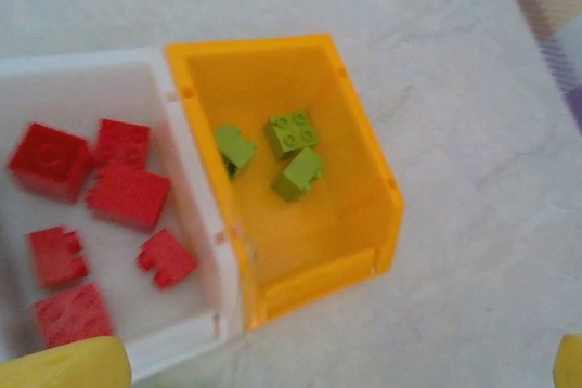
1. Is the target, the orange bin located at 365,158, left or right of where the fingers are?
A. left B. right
B. right
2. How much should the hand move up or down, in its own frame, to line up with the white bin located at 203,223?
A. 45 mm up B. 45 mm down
B. 45 mm down
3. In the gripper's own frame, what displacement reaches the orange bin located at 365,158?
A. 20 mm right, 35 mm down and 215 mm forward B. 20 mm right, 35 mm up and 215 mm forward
A. 20 mm right, 35 mm down and 215 mm forward
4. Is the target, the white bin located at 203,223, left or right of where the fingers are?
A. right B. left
B. left
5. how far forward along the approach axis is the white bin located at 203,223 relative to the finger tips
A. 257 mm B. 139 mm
B. 139 mm
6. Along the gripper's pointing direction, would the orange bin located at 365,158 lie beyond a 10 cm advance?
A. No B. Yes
B. Yes
